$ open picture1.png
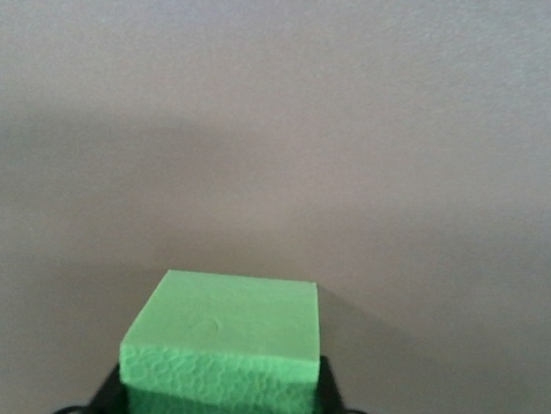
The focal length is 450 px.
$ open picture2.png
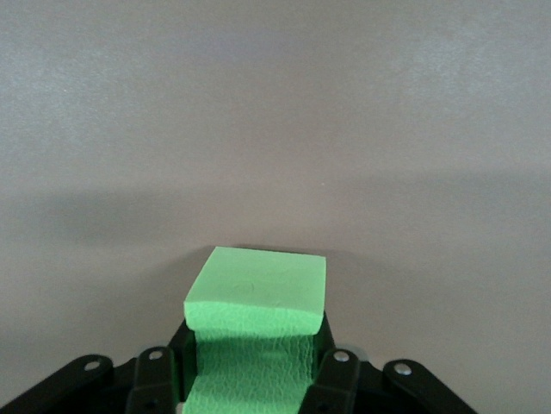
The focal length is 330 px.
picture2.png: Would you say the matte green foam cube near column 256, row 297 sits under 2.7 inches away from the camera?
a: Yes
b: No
b

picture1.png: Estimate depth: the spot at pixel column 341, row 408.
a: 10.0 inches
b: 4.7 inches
b

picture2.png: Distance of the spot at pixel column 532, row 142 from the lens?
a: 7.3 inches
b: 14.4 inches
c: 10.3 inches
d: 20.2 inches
a

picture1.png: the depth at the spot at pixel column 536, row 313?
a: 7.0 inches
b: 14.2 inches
a

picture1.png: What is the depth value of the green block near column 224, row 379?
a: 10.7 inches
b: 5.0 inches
b

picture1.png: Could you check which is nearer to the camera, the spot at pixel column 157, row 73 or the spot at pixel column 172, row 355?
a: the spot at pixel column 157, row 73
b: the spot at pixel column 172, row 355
b

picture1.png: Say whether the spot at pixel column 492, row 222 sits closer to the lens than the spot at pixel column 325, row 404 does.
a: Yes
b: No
b

